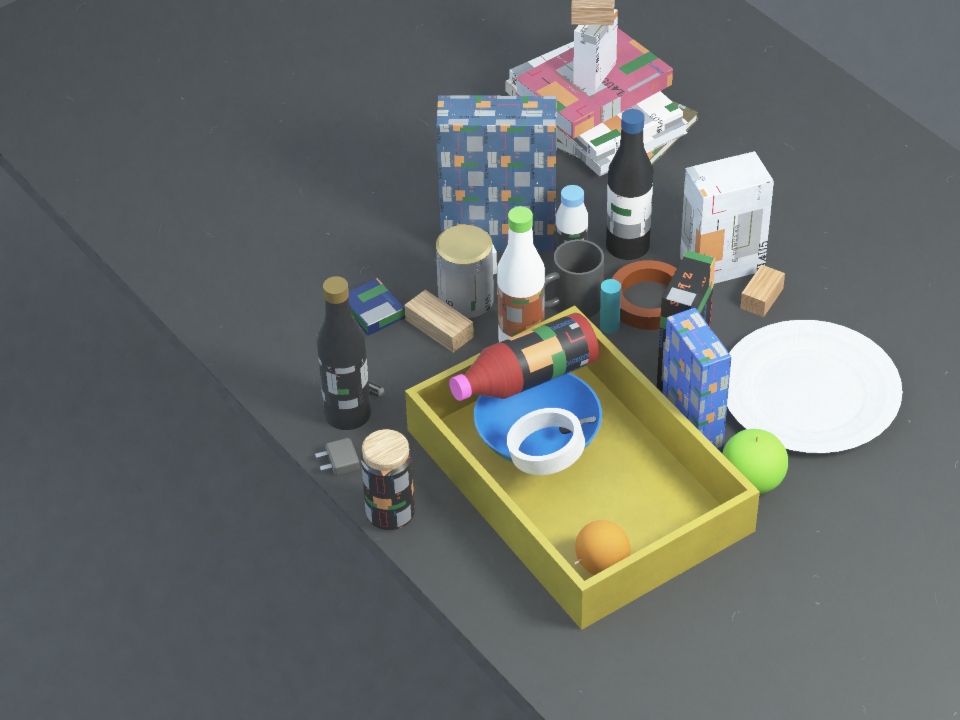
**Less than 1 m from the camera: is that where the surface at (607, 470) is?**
nope

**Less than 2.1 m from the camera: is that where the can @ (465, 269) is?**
nope

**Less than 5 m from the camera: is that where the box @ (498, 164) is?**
yep

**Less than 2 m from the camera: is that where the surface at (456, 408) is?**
nope

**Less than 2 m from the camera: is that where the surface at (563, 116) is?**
nope

